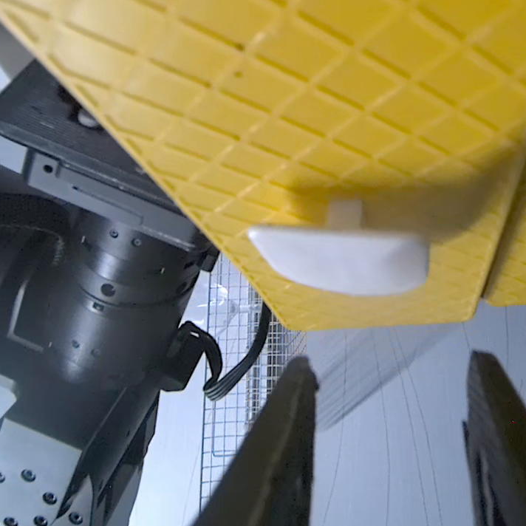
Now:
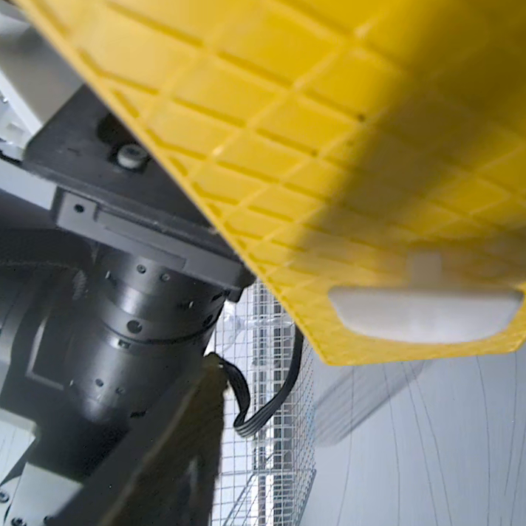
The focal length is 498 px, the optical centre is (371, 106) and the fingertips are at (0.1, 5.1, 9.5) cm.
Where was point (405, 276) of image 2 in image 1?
[326, 223]
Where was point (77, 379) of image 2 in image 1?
[56, 341]
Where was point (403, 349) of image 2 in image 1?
[345, 306]
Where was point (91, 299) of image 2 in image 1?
[70, 264]
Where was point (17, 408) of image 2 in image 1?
out of view
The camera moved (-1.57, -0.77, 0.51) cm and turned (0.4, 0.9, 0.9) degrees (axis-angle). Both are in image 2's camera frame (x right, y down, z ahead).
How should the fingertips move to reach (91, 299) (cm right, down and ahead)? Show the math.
Same point in image 1: (70, 264)
Lens distortion: small
Without the rotation = (70, 264) rotated by (-0.4, -0.9, -0.9) degrees = (61, 274)
Shift in x = 61 - 91 = -30 px
Pixels from centre = 61 - 371 = -310 px
Depth = (focal length * move right - pixels from centre * move ahead) / shift = (498 * (-1.57) - (-310) * 0.51) / (-30) = (-781.86 - (-158.1)) / (-30) = -623.76 / (-30) = 20.8 cm
Right of the camera ≈ -11.7 cm
Down from the camera ≈ 7.5 cm
Offset = (right, down, depth) - fingertips = (-11.7, 7.5, 20.8) - (0.1, 5.1, 9.5) = (-11.8, 2.4, 11.3) cm
Is that point where the fingertips would close? no
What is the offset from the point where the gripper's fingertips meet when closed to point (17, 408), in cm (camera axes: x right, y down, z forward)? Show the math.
Same point in image 1: out of view, so can't triangulate
Estimated depth ≈ 19.9 cm
Right of the camera ≈ -14.3 cm
Down from the camera ≈ 11.3 cm
Offset = (right, down, depth) - fingertips = (-14.3, 11.3, 19.9) - (0.1, 5.1, 9.5) = (-14.4, 6.2, 10.4) cm
Is that point where the fingertips would close? no
